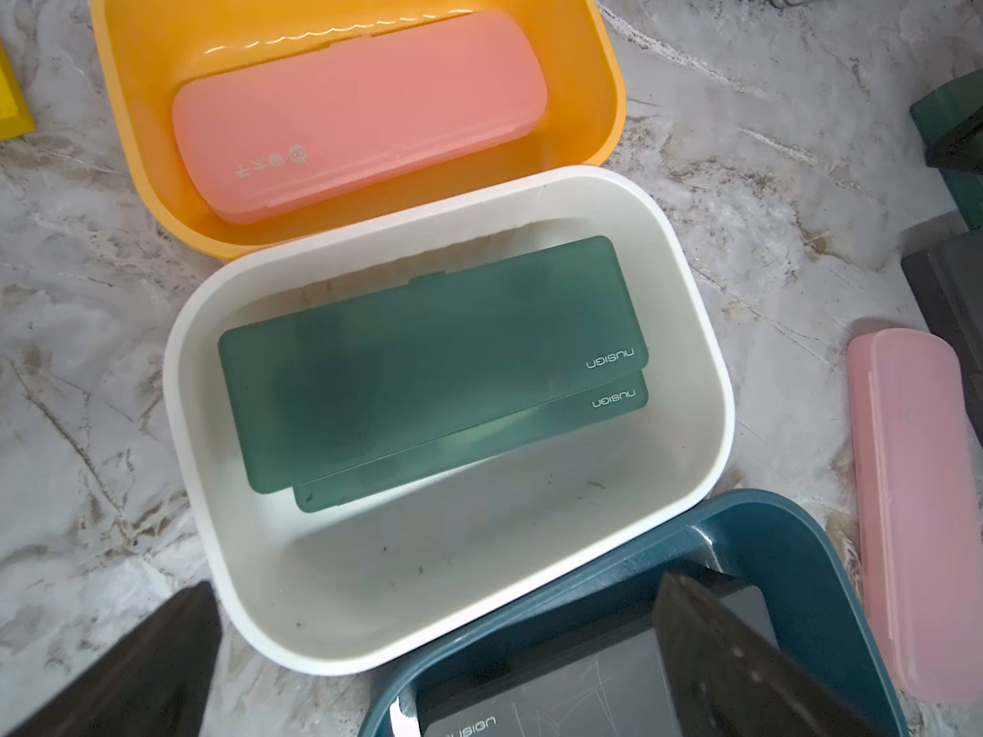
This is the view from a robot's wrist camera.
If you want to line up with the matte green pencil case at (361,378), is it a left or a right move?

Left.

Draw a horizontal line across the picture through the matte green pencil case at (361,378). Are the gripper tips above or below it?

Below.

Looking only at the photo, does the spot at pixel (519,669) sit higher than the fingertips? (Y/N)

N.

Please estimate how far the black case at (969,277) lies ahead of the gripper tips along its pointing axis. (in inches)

9.6 inches.

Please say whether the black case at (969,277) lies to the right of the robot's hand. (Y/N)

Y.

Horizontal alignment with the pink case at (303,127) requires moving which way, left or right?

Left.

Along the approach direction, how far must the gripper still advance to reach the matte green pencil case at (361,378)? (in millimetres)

112 millimetres.

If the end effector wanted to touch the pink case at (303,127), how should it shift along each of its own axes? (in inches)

Left 2.9 inches, up 3.0 inches, forward 8.3 inches.

